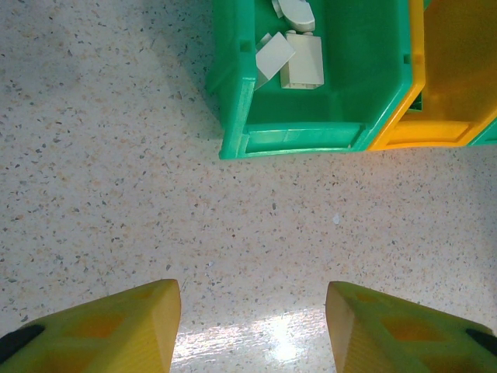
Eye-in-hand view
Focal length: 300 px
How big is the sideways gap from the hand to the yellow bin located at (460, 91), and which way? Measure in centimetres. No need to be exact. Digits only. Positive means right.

19

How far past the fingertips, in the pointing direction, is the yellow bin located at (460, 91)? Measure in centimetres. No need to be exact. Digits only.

23

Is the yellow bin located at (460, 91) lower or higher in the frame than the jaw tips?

higher

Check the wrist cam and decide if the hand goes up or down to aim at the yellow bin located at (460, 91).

up

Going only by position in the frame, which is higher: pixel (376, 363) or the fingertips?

the fingertips

